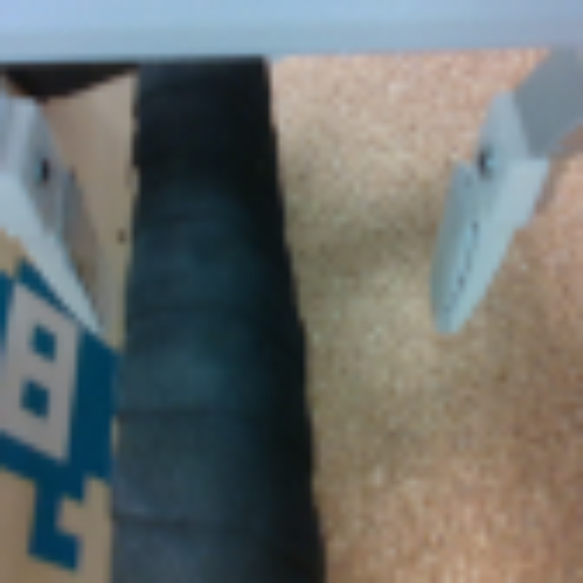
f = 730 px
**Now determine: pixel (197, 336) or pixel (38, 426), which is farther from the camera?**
pixel (38, 426)

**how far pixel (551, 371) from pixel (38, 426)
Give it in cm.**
about 16.7cm

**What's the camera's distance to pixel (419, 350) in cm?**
about 27.9cm

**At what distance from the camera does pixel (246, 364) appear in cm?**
about 11.1cm

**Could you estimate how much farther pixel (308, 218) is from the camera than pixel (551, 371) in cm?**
about 9.2cm

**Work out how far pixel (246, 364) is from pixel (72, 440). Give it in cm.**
about 9.0cm

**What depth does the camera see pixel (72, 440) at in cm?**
about 18.2cm

